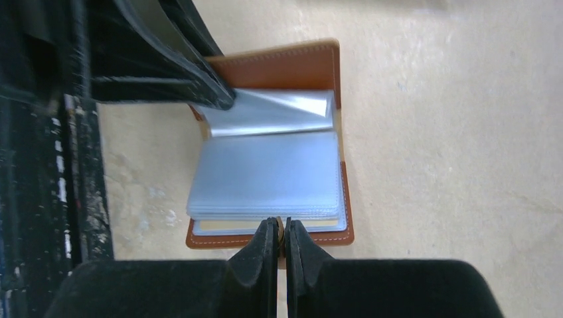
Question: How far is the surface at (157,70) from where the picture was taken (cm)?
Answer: 14.4 cm

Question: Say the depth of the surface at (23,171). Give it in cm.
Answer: 23.6 cm

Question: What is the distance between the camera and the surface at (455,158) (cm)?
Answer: 19.9 cm

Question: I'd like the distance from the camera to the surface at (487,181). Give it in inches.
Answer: 7.7 in

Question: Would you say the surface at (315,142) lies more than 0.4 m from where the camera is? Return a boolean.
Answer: False

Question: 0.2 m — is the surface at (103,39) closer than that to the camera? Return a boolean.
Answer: True

